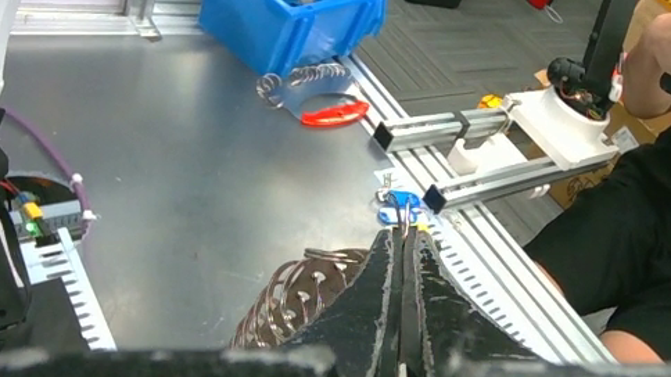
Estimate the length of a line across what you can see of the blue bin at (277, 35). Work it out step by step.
Real size: about 24.5 cm
Edges: (203, 4), (386, 4)
Size in pixels = 386 - 203 = 183 px
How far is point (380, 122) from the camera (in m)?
0.771
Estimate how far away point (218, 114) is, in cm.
68.5
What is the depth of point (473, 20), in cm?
341.5
